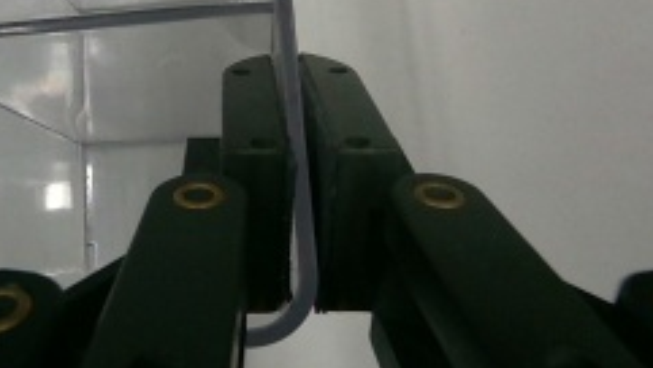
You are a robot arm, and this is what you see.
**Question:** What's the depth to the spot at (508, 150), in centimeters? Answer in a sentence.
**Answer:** The camera is separated from the spot at (508, 150) by 18.3cm.

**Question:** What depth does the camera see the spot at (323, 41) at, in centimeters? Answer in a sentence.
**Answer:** The distance from the camera to the spot at (323, 41) is 18.1cm.

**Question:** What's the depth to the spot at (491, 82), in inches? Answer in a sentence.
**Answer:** The camera sees the spot at (491, 82) at a depth of 7.2in.

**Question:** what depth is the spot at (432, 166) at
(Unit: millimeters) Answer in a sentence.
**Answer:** In this image, the depth of the spot at (432, 166) is roughly 181mm.

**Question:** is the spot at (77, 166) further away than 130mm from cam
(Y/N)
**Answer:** Y.

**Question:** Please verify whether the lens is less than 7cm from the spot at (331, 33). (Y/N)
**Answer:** N.

